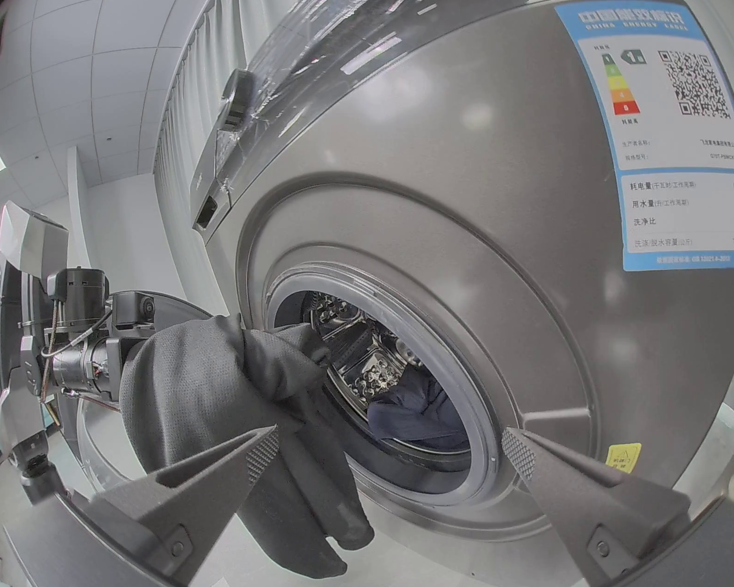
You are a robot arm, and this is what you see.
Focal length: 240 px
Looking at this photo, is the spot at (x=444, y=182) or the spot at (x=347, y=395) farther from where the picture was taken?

The spot at (x=347, y=395)

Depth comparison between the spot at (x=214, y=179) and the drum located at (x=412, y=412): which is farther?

The drum located at (x=412, y=412)

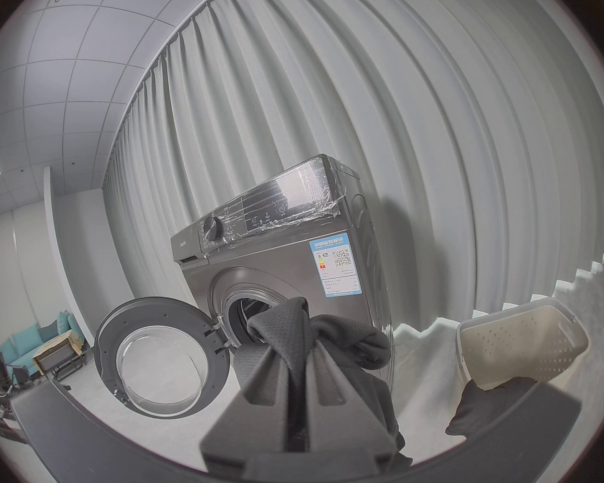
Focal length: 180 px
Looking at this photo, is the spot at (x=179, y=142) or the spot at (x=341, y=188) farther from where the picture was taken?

The spot at (x=179, y=142)

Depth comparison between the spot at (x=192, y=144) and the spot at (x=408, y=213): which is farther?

The spot at (x=192, y=144)

